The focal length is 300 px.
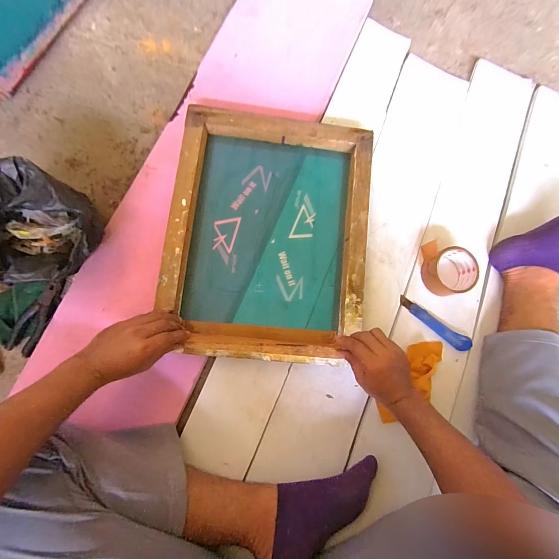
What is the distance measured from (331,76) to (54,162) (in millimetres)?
593

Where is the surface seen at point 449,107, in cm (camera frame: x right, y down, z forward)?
(37.9, -38.2, 67.3)

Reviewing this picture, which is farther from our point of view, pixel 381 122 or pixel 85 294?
pixel 381 122

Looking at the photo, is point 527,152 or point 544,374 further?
point 527,152

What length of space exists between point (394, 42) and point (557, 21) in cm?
42.4

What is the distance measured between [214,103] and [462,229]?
57.5 centimetres

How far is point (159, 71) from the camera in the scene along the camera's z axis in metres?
0.658

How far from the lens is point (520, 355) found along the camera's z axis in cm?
49.0

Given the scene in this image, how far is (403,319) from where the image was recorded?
583 millimetres

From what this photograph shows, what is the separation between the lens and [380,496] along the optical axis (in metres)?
0.495

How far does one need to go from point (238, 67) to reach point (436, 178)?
1.569 feet

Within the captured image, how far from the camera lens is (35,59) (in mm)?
625

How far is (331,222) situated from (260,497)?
49.8 cm

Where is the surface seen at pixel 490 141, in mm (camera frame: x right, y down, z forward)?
(470, -305, 667)

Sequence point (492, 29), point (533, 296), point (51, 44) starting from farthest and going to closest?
1. point (492, 29)
2. point (51, 44)
3. point (533, 296)

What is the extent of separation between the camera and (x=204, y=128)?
1.966 ft

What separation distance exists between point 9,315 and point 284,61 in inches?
28.71

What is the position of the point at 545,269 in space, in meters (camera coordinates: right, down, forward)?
(0.485, -0.018, 0.534)

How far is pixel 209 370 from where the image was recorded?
22.05 inches

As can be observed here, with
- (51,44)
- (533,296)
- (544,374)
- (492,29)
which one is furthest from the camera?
(492,29)

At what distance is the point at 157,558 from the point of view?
0.397m

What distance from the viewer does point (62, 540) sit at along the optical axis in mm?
360

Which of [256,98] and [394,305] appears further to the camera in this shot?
[256,98]
